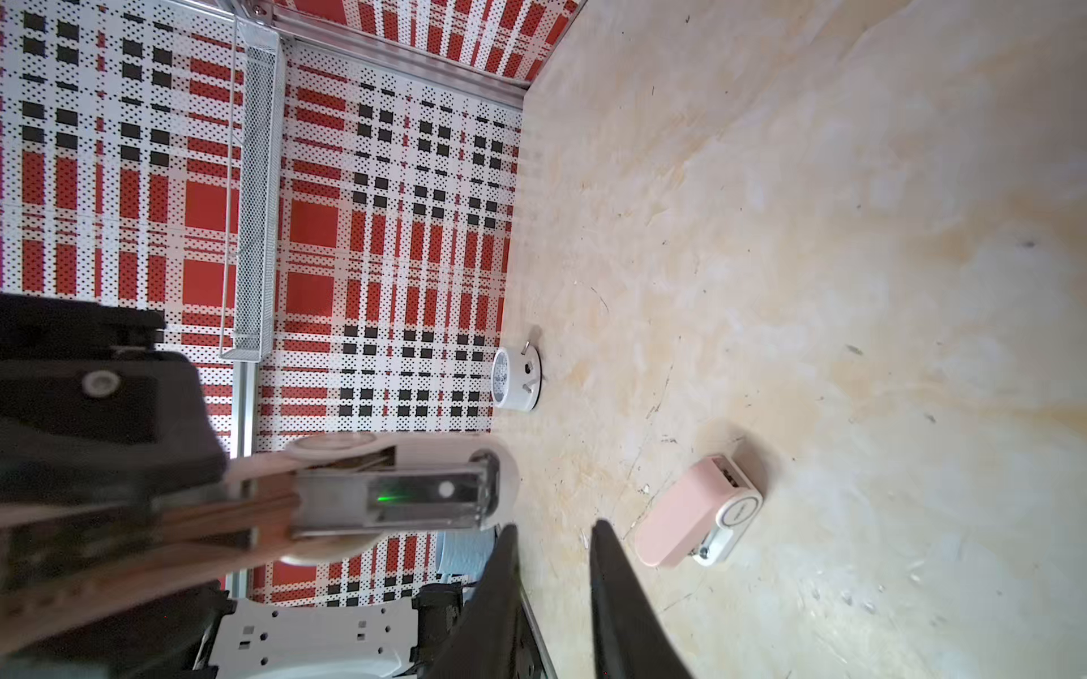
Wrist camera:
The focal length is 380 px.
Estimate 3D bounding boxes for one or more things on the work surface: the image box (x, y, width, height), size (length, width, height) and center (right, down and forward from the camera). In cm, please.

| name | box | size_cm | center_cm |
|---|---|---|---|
| pink stapler | [634, 455, 129, 113] | [6.1, 2.4, 4.6] | [8.5, 8.8, 20.3] |

